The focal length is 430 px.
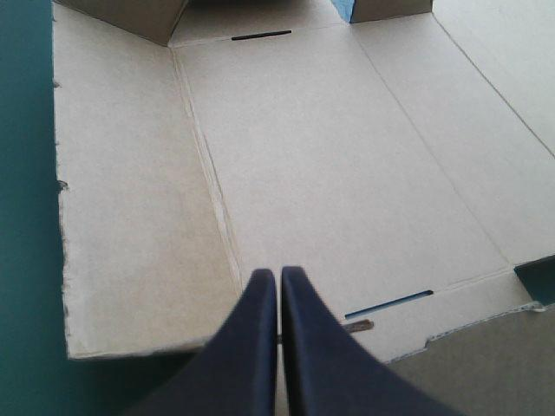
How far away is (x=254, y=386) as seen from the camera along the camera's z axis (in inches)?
2.57

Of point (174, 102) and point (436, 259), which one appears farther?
point (174, 102)

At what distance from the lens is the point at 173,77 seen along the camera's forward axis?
0.373m

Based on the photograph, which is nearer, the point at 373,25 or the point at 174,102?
the point at 174,102

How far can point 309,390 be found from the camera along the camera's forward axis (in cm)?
6.4

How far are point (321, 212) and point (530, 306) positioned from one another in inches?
5.55

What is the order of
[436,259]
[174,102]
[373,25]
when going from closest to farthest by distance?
[436,259] < [174,102] < [373,25]

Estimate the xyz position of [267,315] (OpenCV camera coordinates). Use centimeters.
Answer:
(-0.1, 2.7, 9.0)

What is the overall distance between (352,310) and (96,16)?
30.3 centimetres

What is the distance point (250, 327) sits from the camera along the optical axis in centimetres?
8.5

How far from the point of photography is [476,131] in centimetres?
36.0

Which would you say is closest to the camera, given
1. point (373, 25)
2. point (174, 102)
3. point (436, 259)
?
point (436, 259)

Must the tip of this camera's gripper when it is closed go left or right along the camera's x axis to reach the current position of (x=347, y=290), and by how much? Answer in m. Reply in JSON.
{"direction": "right", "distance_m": 0.044}

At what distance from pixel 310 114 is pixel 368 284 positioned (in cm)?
15.2

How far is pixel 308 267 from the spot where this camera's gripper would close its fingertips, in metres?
0.159

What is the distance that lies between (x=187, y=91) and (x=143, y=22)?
0.073 metres

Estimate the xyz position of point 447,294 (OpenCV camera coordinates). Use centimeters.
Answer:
(10.9, 6.8, 27.3)

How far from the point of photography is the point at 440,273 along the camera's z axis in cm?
28.1

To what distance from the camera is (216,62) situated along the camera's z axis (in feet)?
1.275

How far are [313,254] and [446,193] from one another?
115 millimetres

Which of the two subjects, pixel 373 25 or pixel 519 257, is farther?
pixel 373 25

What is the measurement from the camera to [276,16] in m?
0.436

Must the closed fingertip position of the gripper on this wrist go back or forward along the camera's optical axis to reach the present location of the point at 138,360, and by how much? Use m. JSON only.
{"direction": "forward", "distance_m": 0.118}

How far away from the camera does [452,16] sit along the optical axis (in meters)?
0.458

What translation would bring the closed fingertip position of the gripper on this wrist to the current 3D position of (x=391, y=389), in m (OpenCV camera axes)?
(0.016, -0.002, -0.057)

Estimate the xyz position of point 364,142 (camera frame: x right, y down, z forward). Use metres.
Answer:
(0.072, -0.035, 0.344)

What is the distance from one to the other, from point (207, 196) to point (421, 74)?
235 millimetres
